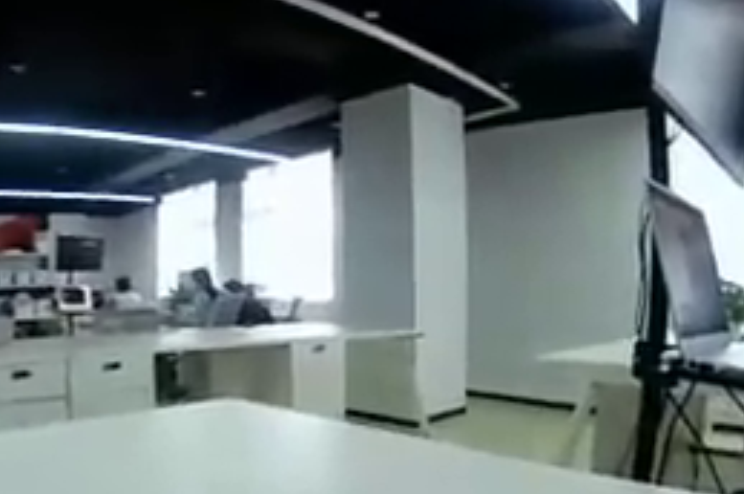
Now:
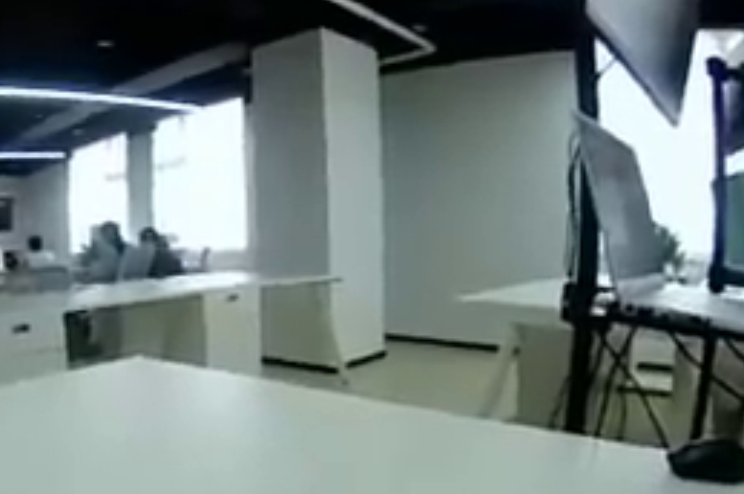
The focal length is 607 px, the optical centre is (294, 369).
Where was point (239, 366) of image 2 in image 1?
[323, 412]
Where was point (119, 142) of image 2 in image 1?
[209, 189]
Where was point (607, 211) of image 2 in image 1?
[674, 269]
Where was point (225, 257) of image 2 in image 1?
[313, 307]
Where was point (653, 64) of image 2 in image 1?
[718, 123]
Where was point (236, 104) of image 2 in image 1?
[326, 157]
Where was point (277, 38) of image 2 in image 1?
[366, 93]
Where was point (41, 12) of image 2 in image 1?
[136, 60]
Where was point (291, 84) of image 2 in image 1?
[379, 139]
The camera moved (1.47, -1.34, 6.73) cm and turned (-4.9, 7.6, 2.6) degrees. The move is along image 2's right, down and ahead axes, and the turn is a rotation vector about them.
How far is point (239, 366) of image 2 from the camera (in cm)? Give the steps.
Match in image 1: (323, 412)
Lens distortion: small
Corrected for the turn = (323, 412) rotated by (4.9, -7.6, -2.6) degrees = (243, 360)
Parallax in y = 360 - 366 = -6 px, too small to triangulate
Depth by eye ≈ 323.6 cm
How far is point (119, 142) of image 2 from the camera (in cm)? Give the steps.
Match in image 1: (209, 189)
Lens distortion: too large to triangulate
Depth by eye ≈ 585.9 cm
